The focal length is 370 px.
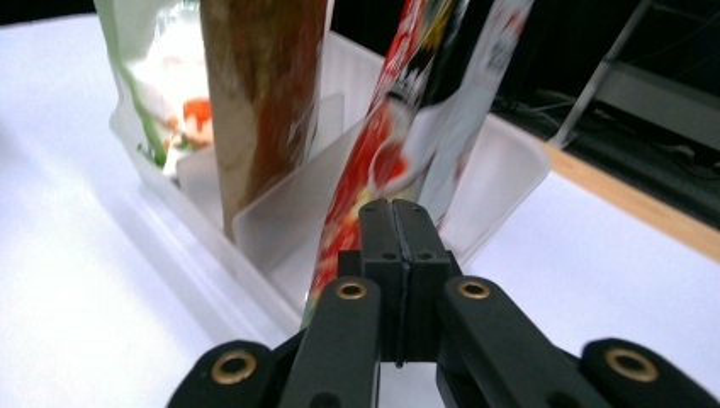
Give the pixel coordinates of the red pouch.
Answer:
(369, 181)

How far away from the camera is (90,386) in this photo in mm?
172

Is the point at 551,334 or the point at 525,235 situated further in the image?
the point at 525,235

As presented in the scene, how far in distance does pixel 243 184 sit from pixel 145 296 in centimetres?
10.0

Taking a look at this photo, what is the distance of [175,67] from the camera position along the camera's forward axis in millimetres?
220

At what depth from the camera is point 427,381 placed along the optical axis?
7.56 inches

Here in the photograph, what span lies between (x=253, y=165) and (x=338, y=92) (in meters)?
0.125

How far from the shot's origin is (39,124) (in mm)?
292

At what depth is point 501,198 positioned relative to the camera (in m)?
0.212

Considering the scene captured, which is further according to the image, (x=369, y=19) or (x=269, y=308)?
(x=369, y=19)

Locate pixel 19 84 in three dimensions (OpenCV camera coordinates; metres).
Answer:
(-0.301, -0.106, 0.325)

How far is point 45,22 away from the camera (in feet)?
1.336

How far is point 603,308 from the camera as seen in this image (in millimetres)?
238

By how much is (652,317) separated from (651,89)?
4.714ft

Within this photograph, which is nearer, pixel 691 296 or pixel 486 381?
pixel 486 381

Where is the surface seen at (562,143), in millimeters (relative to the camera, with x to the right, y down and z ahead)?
(858, -254, 1547)

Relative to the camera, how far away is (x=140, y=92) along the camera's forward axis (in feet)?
0.729

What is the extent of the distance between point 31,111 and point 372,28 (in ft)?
4.999
